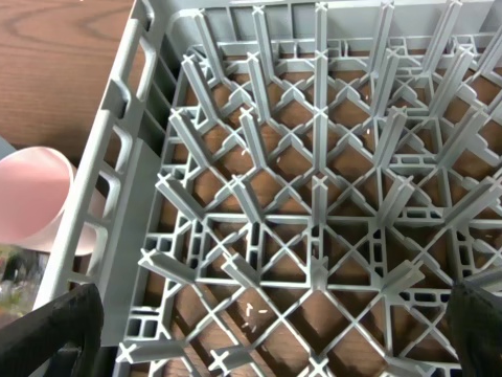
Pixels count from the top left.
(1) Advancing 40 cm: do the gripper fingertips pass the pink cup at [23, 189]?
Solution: Yes
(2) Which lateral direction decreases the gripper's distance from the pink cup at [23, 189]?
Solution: left
